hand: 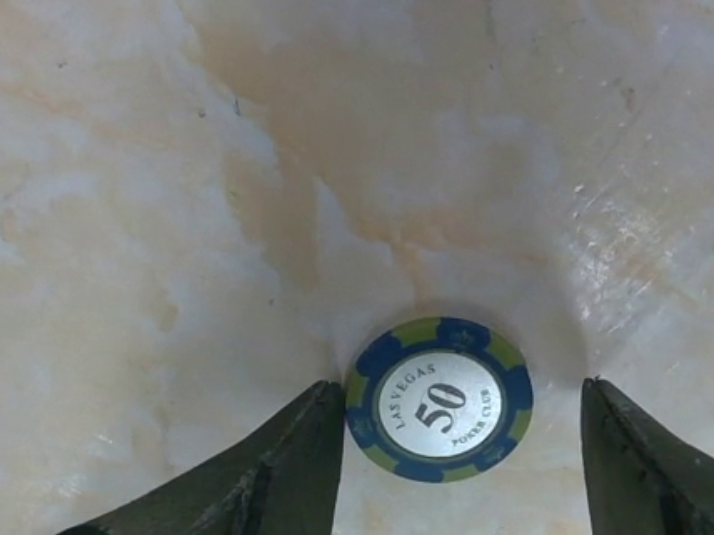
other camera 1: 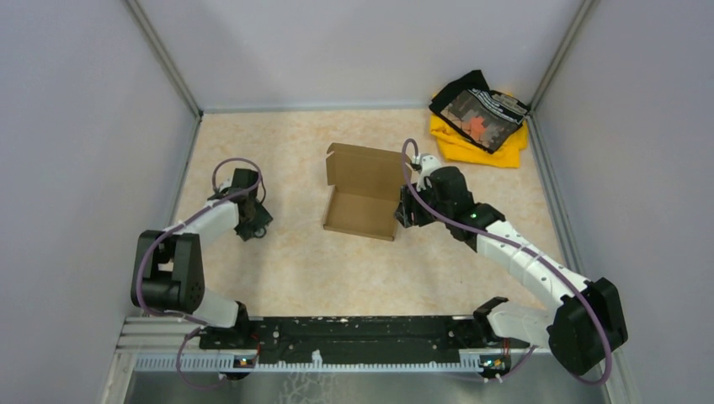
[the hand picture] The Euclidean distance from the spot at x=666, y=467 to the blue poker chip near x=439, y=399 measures 6.2 cm.
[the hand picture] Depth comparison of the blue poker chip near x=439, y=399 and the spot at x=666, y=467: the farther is the blue poker chip near x=439, y=399.
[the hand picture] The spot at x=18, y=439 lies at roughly 16.2 cm from the camera.
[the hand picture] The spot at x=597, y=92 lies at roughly 12.6 cm from the camera.
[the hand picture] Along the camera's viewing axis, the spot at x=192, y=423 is 15.8 cm out.
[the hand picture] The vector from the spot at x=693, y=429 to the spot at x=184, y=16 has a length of 13.2 cm.
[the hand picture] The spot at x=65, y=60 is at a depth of 13.2 cm.
